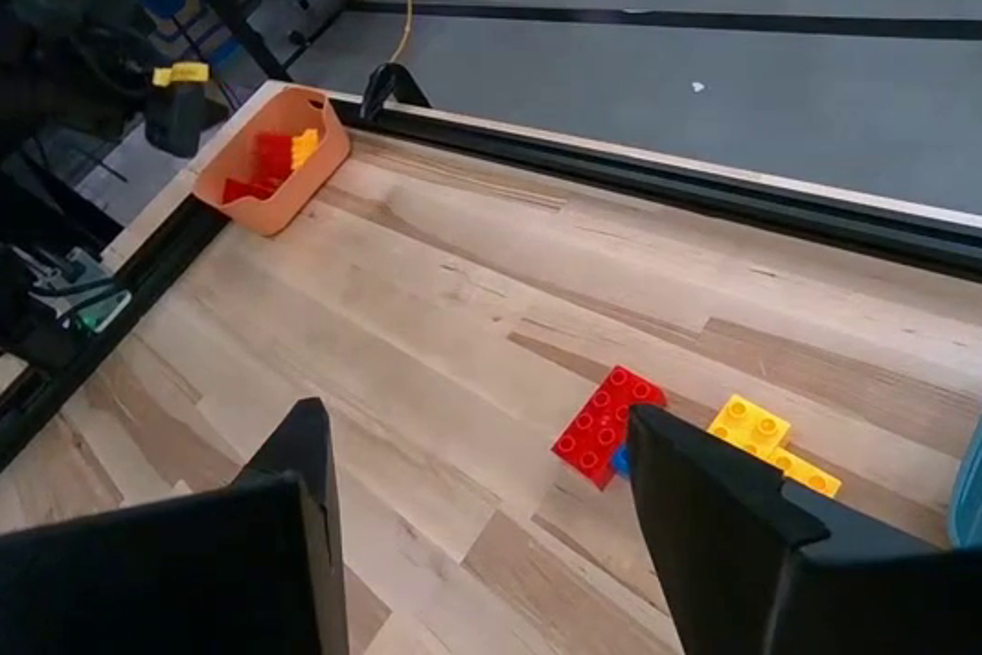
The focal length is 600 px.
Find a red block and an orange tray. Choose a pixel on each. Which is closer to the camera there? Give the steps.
Red block: pixel (594, 435), depth ≈ 33.2 cm
Orange tray: pixel (300, 111), depth ≈ 64.7 cm
Compare the depths: 33.2 < 64.7
Answer: red block
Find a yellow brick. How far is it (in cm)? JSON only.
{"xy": [745, 424], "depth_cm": 30.2}
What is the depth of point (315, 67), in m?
2.881
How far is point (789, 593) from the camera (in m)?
0.062
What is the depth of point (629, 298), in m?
0.393
